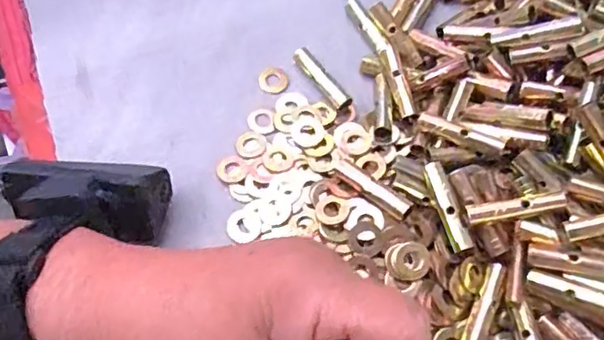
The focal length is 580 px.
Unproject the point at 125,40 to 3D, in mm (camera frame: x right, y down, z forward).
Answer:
(-98, -72, 325)

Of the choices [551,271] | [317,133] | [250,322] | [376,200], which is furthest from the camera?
[317,133]

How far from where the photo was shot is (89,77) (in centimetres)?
31.4

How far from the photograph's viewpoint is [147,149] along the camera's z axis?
0.982 ft

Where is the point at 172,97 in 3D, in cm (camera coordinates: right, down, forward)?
(-6.9, -3.9, 31.3)

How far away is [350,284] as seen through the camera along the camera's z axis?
203 millimetres

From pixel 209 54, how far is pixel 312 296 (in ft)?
0.58

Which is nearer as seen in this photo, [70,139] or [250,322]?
[250,322]

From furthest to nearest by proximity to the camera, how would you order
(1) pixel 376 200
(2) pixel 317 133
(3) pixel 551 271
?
(2) pixel 317 133, (1) pixel 376 200, (3) pixel 551 271

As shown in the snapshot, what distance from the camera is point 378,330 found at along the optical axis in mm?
196

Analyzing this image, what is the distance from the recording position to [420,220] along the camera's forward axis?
0.27 m

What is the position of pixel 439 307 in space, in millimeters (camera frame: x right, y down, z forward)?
(62, 62, 262)

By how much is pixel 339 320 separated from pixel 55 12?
0.818ft

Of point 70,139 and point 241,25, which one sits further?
point 241,25

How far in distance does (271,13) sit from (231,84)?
0.186 feet

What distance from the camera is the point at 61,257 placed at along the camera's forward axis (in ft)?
0.71

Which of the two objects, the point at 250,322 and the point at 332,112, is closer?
the point at 250,322

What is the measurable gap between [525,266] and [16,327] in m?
0.21

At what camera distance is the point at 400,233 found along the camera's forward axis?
0.891 ft

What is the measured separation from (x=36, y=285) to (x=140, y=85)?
0.14 m

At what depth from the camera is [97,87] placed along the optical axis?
312 mm

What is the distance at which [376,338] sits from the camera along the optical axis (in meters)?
0.20

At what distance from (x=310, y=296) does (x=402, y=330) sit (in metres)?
0.03
